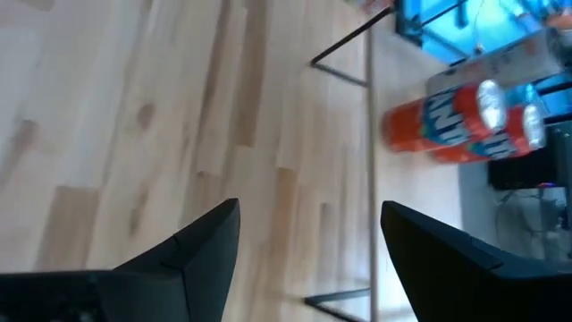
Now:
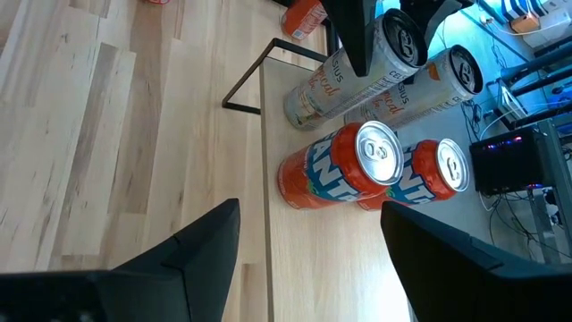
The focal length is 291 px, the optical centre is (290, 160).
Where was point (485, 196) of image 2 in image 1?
[496, 190]
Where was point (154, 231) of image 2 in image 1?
[259, 163]
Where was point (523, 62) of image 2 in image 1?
hidden
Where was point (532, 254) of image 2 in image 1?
[532, 251]
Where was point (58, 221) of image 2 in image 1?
[193, 143]
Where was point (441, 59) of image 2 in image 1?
[540, 37]
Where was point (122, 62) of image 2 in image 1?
[237, 15]
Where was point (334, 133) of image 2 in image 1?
[454, 88]
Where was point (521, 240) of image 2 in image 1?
[523, 236]
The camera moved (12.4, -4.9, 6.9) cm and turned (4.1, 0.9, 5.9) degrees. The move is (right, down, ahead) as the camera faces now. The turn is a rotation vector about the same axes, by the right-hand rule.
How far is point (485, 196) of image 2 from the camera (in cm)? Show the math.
Same point in image 1: (496, 190)
Lens distortion: small
Without the rotation = (496, 190) rotated by (-4.1, -0.9, -5.9) degrees = (494, 190)
Disparity in x = 494 - 485 = 9 px, too small to triangulate
Estimated depth ≈ 257.3 cm
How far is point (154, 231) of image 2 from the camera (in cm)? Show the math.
Same point in image 1: (259, 163)
Lens distortion: small
Without the rotation = (259, 163) rotated by (-4.1, -0.9, -5.9) degrees = (256, 187)
Disparity in x = 256 - 154 = 102 px
Pixels from centre = 256 - 290 = -34 px
Depth = (focal length × move right - pixels from centre × move ahead) / disparity = (291 × 12.4 - (-34) × 6.9) / 102 = (3608.4 - (-234.6)) / 102 = 3843 / 102 = 37.7 cm
